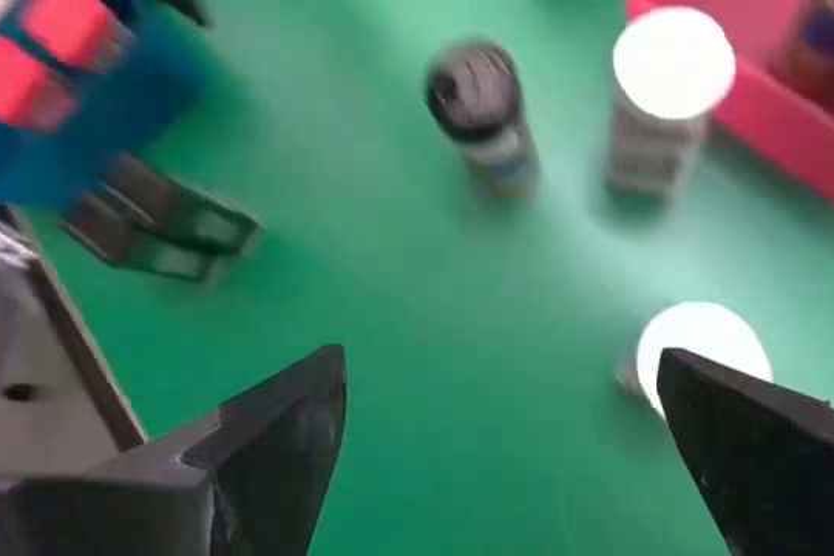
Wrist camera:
claw alignment to the dark-lidded jar at <474, 101>	3 mm left, 52 mm up
L/R of the white-capped jar at <674, 53> w.r.t. gripper	Right
TCP to the white-capped jar at <674, 53> along tool axis	132 mm
